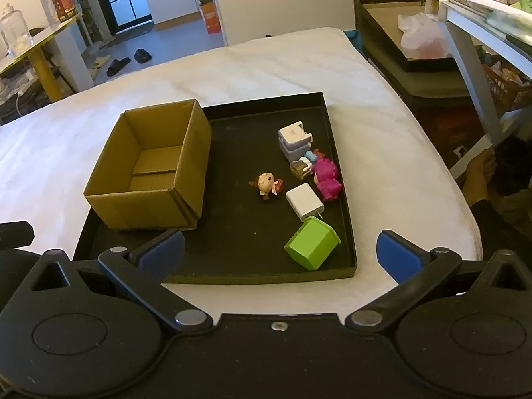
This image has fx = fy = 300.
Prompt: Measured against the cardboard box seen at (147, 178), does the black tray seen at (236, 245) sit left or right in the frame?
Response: right

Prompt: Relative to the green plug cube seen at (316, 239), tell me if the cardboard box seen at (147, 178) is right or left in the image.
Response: left

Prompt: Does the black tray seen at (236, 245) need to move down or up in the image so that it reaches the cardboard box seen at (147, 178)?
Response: up

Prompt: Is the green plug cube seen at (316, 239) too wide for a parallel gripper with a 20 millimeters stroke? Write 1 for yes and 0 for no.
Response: 1

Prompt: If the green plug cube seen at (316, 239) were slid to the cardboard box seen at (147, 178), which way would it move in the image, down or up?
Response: up

